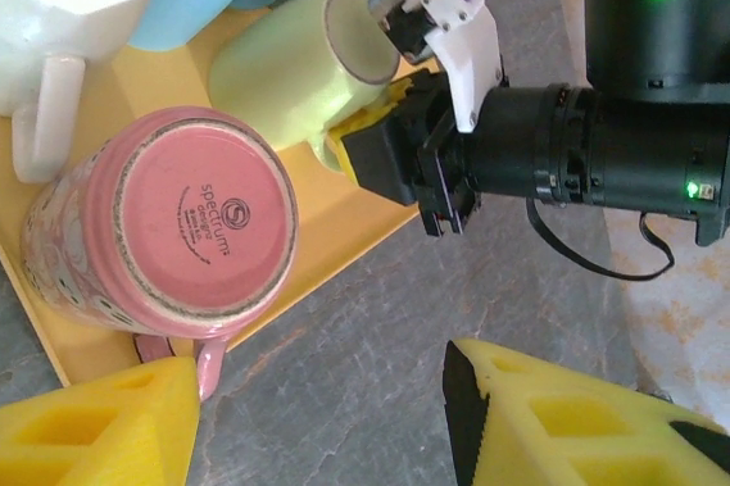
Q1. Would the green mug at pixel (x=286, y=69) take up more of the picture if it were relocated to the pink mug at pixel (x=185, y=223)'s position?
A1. yes

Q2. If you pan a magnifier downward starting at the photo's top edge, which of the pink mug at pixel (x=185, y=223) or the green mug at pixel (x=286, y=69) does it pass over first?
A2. the green mug

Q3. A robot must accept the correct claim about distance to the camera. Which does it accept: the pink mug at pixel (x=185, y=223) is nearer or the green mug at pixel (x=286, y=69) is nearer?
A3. the pink mug is nearer

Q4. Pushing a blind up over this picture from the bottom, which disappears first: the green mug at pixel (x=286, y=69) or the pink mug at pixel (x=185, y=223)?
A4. the pink mug

